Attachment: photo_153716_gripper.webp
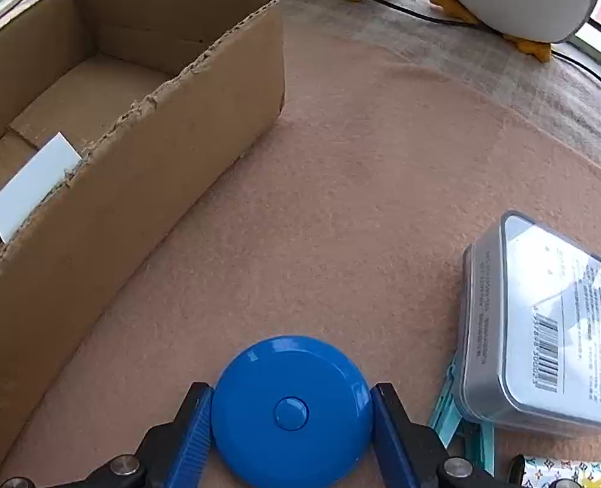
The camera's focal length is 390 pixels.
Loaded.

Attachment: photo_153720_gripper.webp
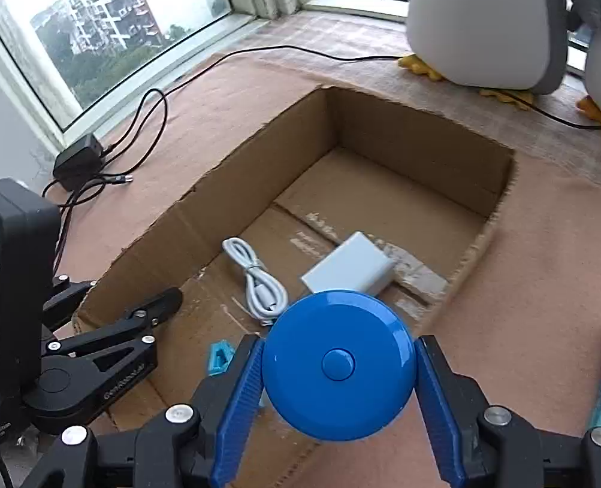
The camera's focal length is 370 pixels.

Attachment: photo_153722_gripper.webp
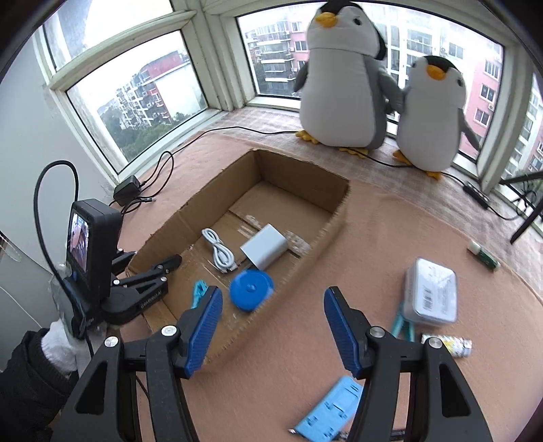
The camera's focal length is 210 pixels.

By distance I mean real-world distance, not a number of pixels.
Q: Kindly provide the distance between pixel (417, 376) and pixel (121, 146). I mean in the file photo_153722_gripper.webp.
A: 671 millimeters
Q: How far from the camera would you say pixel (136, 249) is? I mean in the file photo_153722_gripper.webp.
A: 323 millimeters
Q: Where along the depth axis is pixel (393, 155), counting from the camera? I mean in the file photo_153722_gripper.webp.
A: 334 millimeters
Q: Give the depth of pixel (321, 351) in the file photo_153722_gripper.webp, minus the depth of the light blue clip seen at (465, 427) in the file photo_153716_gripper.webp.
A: 80 millimeters
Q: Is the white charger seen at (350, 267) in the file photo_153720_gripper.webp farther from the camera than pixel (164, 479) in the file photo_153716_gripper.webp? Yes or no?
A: Yes
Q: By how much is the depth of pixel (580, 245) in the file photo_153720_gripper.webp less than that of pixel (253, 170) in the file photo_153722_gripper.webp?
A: 110 millimeters
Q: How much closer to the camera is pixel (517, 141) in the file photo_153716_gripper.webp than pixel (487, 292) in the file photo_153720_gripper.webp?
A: 29 millimeters
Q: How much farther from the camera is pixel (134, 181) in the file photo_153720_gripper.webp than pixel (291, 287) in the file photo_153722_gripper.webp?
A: 163 millimeters
